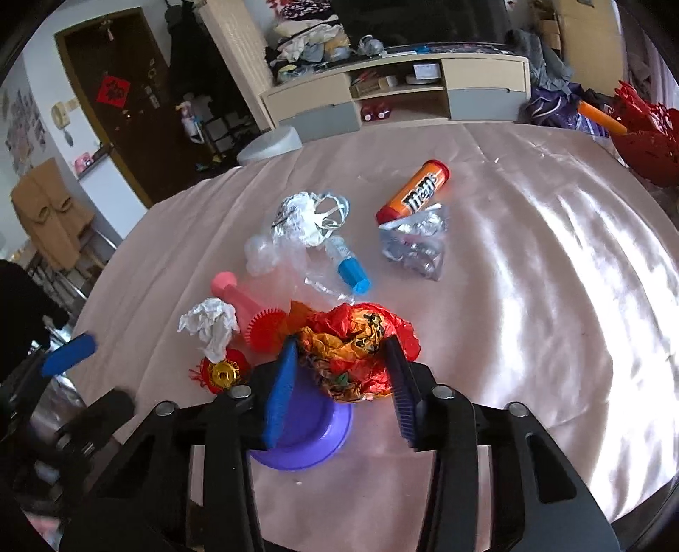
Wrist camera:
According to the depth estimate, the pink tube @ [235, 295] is 200 millimeters from the camera.
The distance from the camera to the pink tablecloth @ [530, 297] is 146 millimeters.
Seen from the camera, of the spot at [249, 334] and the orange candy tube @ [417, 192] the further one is the orange candy tube @ [417, 192].
